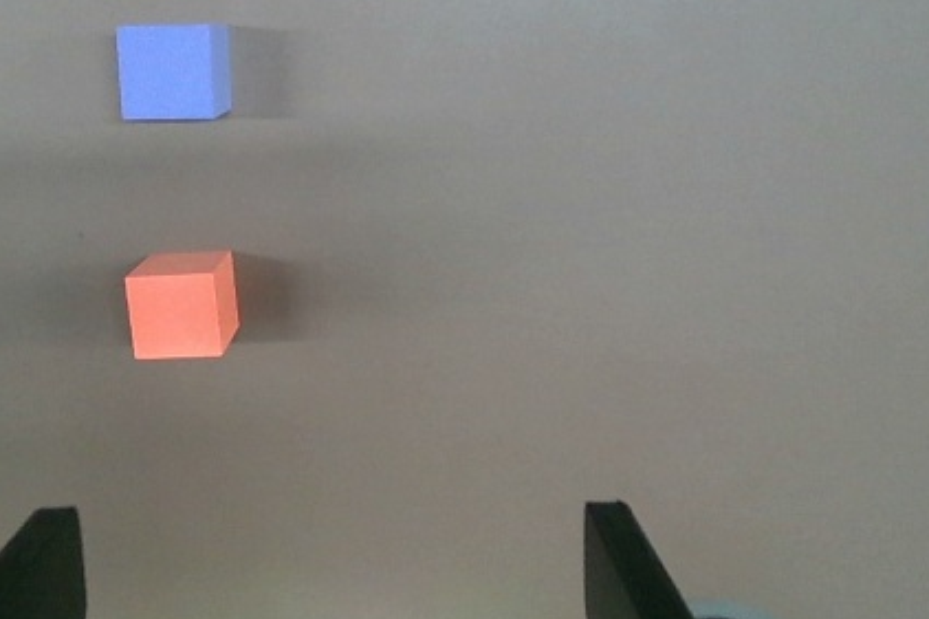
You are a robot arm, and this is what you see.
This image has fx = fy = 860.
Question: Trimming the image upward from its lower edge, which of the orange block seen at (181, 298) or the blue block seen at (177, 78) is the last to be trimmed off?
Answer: The blue block.

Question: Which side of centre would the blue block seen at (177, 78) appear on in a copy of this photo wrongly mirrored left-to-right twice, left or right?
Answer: Left.

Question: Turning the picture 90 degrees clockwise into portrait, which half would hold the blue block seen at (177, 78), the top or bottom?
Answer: Top.

